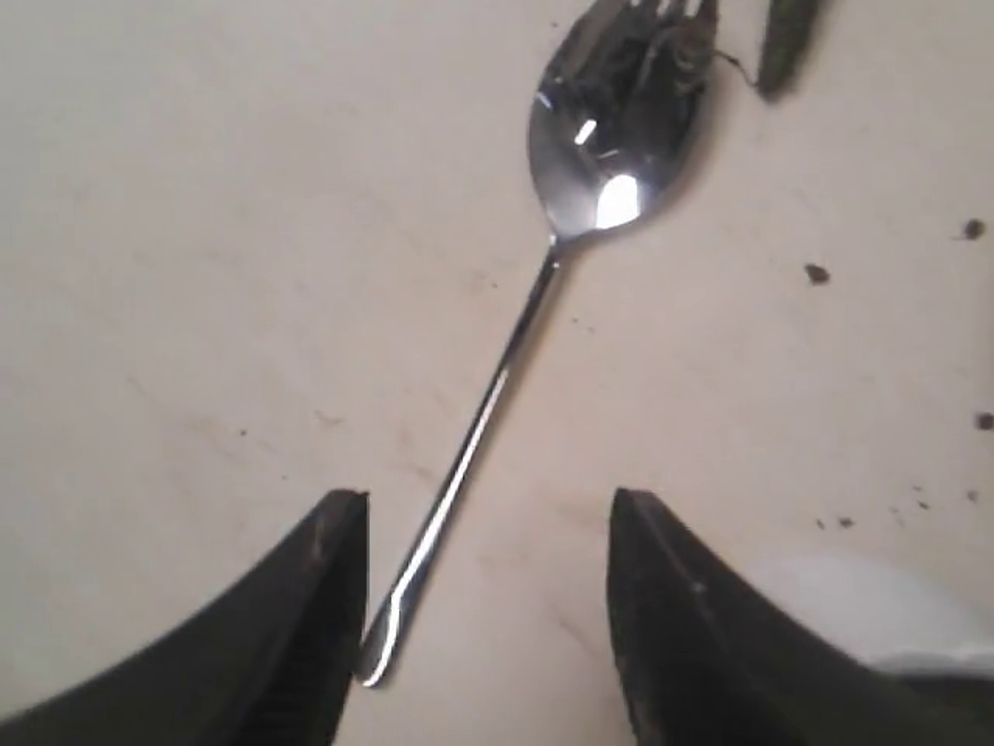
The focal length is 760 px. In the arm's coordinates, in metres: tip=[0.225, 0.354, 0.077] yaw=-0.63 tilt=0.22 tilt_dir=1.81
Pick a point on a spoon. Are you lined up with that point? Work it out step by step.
Spoon: pixel (513, 342)
Going straight down, the gripper lands at: (541, 394)
Offset right in the image ≈ -0.008 m
Offset up in the image ≈ 0.013 m
Image right, in the arm's axes = (cos(yaw), sin(yaw)) = (cos(-0.63), sin(-0.63)) = (0.808, -0.589)
Image up, in the arm's axes = (-sin(yaw), cos(yaw)) = (0.589, 0.808)
Move = offset right × image right + offset up × image up = -0.008 × (0.808, -0.589) + 0.013 × (0.589, 0.808) = (0.001, 0.015) m
Goal = tip + move = (0.225, 0.354) + (0.001, 0.015) = (0.226, 0.369) m
Length of the move = √(0.001² + 0.015²) = 0.015 m
Lined up (within 0.02 m)? 0.015 < 0.02, so yes
